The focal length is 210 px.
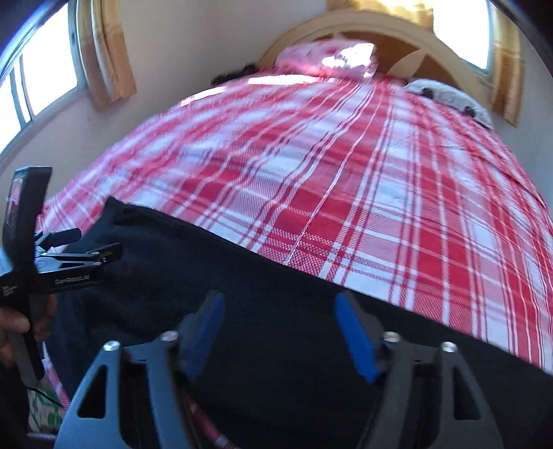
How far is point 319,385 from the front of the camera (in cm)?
13.6

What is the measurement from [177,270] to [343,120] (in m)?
0.489

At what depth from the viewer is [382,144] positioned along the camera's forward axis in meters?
0.375

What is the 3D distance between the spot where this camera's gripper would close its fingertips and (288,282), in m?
0.060

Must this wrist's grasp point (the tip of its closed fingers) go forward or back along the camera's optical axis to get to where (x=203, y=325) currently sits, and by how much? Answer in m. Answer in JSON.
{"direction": "back", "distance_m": 0.044}

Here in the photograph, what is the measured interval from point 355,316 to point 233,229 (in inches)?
7.34

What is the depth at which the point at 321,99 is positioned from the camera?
579mm

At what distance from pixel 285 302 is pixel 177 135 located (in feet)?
1.581

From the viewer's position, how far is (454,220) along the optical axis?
23.4 centimetres

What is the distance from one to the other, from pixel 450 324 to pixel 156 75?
6.509ft

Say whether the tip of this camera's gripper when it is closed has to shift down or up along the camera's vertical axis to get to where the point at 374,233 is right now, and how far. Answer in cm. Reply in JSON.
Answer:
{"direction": "up", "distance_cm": 4.2}

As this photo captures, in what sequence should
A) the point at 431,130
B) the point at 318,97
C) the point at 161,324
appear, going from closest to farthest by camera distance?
the point at 161,324
the point at 431,130
the point at 318,97

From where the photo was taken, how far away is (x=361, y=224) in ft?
0.790

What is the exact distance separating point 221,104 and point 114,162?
39.1 centimetres

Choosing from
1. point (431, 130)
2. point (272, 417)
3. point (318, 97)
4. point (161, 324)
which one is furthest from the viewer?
point (318, 97)

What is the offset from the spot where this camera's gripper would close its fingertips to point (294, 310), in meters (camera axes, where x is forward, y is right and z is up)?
(0.046, 0.012, -0.026)

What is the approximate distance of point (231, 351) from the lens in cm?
15.6

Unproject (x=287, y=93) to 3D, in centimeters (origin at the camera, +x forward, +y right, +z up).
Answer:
(63.9, 2.6, 52.3)

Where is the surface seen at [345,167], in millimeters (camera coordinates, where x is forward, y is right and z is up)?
(319, 105, 114)

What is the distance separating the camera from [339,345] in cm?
15.4

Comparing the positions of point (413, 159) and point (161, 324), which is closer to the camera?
point (161, 324)

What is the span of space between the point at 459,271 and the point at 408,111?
665mm

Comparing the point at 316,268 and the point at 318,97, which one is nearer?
the point at 316,268

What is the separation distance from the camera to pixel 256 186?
0.293m

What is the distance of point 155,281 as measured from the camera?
195mm

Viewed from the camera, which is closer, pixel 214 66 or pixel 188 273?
pixel 188 273

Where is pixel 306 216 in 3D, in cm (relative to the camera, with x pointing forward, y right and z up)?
(25.2, 3.1, 2.6)
